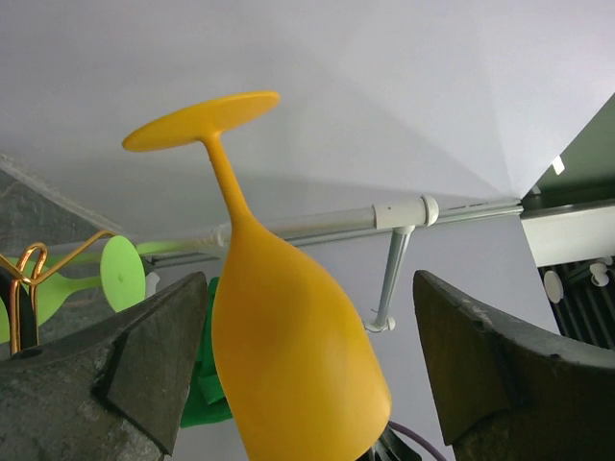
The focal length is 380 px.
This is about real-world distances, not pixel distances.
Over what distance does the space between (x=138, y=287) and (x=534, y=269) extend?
870 millimetres

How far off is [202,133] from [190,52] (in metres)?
0.303

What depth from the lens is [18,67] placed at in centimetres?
40.5

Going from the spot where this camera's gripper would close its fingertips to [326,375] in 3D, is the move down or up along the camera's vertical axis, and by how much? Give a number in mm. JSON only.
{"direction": "down", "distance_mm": 38}

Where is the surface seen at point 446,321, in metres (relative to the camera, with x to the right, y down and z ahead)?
(0.039, 0.027, 0.110)

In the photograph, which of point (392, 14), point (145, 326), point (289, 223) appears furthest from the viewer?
point (392, 14)

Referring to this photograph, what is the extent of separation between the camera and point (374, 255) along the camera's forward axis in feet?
3.115

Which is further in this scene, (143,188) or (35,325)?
(143,188)

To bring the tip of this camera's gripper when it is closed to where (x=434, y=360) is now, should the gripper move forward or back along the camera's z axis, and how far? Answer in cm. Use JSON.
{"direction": "back", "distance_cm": 2.8}

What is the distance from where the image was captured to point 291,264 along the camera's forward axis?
0.162 m

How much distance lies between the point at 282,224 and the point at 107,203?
1.543ft

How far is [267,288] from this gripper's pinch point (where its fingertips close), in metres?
0.019

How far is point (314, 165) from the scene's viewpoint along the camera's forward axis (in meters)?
0.663

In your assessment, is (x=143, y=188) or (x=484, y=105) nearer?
(x=484, y=105)

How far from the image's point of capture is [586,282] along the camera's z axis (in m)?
2.373

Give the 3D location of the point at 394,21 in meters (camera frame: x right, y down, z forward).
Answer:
(0.091, -0.233, 0.416)

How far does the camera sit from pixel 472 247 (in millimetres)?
912

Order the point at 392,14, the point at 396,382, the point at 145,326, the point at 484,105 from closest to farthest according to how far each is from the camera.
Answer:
the point at 145,326, the point at 392,14, the point at 484,105, the point at 396,382

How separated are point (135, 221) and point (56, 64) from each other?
0.401 metres

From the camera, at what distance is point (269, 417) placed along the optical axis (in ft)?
0.482

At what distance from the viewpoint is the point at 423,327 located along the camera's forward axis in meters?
0.133

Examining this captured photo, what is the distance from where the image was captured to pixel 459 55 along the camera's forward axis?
1.554ft

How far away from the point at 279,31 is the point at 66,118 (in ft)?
0.979

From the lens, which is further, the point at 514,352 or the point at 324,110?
the point at 324,110

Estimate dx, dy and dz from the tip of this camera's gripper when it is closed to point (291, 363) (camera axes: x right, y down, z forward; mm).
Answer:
(-6, 33, -2)

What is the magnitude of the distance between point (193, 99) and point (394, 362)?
2.204 ft

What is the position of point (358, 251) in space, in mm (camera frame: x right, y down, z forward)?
(115, 54, 956)
